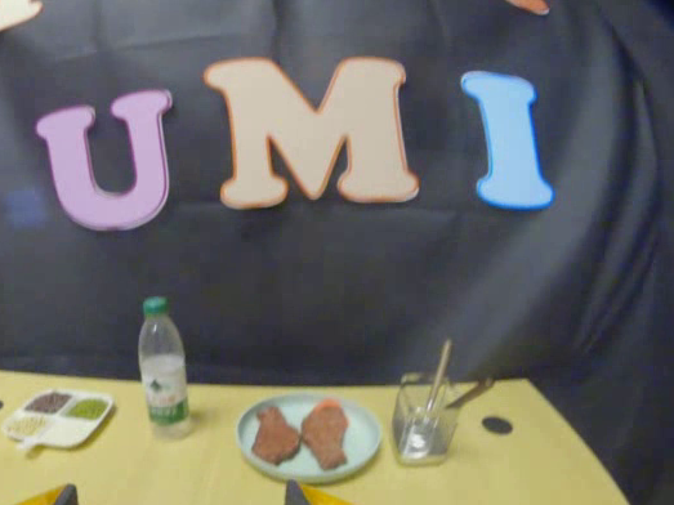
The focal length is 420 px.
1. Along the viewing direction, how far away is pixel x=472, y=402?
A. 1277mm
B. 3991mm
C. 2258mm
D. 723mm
D
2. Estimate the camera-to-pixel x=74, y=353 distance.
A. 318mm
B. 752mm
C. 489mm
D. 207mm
B
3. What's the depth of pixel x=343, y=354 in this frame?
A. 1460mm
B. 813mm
B
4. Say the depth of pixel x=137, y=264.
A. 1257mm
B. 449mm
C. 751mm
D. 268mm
C
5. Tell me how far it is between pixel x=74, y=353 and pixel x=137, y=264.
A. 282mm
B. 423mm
A
